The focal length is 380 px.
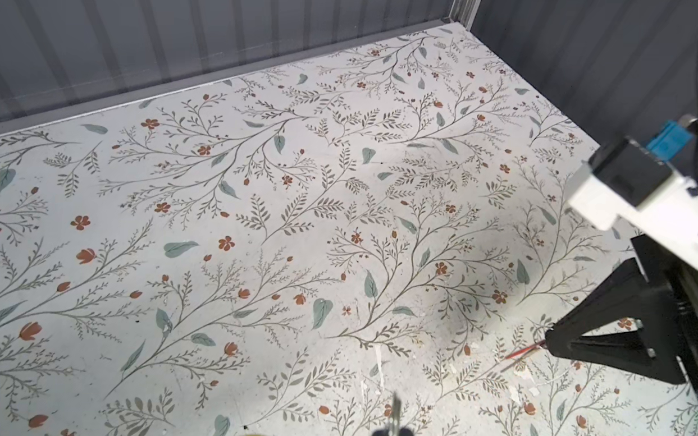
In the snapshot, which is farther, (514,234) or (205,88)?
(205,88)

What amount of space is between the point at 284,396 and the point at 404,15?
0.679m

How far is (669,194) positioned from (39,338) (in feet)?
1.565

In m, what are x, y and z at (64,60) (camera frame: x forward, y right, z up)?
(0.500, -0.334, 0.174)

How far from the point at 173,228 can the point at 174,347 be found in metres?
0.124

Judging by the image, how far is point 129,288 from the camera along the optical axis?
387mm

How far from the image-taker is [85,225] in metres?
0.420

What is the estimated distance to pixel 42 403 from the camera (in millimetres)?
326

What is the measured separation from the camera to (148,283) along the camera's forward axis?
1.284 ft

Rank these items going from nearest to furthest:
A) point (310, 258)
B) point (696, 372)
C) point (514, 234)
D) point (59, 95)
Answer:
point (696, 372) → point (310, 258) → point (514, 234) → point (59, 95)

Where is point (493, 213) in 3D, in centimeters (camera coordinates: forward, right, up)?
(49.9, 19.9, 0.5)

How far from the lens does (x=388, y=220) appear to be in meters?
0.470

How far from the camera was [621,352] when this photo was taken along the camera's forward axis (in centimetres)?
23.0

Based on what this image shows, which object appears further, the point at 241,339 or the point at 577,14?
the point at 577,14

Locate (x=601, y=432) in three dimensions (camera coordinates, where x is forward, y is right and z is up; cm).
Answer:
(35.1, 25.8, -20.5)

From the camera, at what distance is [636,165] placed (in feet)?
0.602

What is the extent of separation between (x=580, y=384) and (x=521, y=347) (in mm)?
71

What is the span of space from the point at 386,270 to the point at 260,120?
0.875 ft

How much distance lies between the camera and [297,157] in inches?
20.05

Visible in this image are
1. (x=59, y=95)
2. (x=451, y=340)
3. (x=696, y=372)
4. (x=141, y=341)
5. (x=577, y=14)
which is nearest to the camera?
(x=696, y=372)

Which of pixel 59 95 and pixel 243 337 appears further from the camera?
pixel 59 95

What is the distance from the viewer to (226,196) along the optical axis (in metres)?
0.462

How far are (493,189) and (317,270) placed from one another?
278mm
